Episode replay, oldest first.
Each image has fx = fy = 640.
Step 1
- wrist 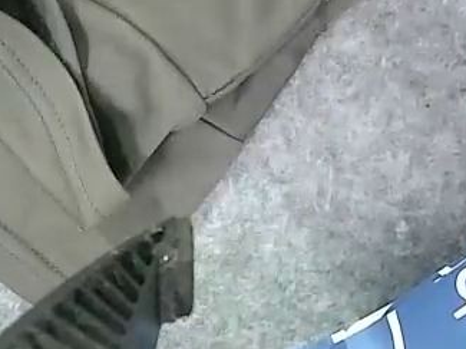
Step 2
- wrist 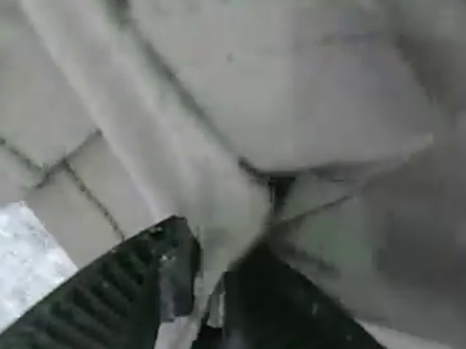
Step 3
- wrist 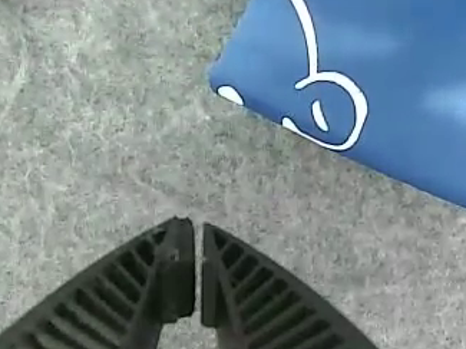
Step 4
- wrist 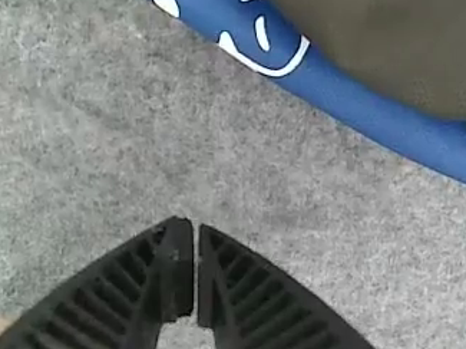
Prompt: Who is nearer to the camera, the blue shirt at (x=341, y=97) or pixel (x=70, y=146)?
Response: the blue shirt at (x=341, y=97)

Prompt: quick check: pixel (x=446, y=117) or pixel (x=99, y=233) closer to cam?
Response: pixel (x=446, y=117)

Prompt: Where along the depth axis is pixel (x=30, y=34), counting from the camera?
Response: 9.0 in

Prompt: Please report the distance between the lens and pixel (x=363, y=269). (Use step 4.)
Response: 10.8 in

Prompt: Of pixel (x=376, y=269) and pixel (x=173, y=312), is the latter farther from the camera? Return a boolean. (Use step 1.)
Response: false

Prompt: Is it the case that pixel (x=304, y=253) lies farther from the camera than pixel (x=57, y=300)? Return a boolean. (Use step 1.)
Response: true

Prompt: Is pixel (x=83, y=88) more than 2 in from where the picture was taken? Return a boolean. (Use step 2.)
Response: true

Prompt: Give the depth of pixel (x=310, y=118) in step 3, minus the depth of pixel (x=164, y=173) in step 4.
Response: -1.3 in

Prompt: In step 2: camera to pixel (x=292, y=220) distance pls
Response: 5.0 in

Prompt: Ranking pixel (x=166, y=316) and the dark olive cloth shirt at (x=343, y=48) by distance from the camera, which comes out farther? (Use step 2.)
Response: pixel (x=166, y=316)

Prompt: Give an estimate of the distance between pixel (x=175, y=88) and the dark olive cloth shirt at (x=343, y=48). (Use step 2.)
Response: 1.1 in

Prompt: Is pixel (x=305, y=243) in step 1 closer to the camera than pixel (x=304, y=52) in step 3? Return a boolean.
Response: false

